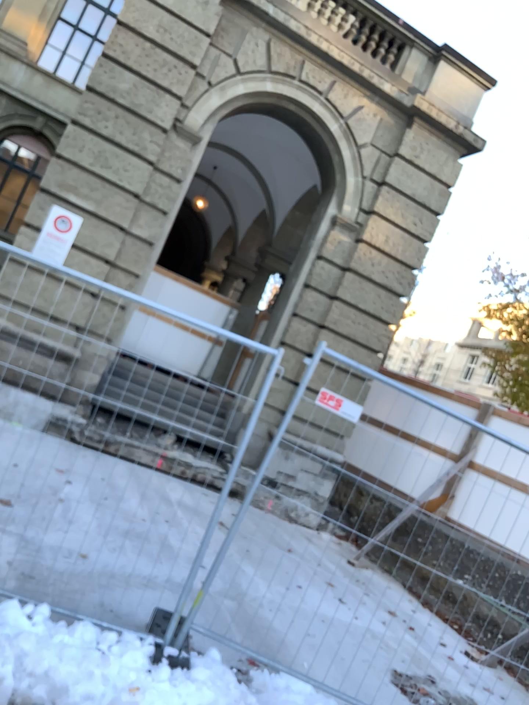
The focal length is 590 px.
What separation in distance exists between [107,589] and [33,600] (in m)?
0.52

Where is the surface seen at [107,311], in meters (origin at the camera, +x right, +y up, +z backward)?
(-0.88, 0.19, -3.34)

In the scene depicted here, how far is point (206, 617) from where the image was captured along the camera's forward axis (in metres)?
4.20

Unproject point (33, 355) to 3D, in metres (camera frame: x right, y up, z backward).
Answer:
(-1.29, -0.06, -3.31)

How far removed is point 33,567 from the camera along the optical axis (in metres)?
4.01

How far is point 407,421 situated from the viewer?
3555 mm

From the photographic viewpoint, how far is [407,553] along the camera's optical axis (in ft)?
11.6

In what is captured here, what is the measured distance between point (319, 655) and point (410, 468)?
164 centimetres

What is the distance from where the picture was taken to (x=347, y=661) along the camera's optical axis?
3.99 m

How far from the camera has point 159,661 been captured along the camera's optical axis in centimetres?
328

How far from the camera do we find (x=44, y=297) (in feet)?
10.8

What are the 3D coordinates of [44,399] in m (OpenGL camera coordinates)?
(-1.24, -0.31, -3.35)

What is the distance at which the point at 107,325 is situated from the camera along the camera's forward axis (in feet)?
11.0

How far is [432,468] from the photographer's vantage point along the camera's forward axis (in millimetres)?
3527
